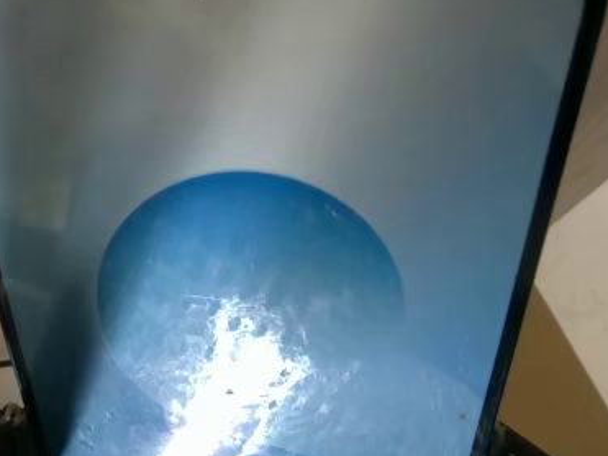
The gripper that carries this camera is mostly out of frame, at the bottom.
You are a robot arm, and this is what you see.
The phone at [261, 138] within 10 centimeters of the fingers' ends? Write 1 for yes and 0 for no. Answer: 1
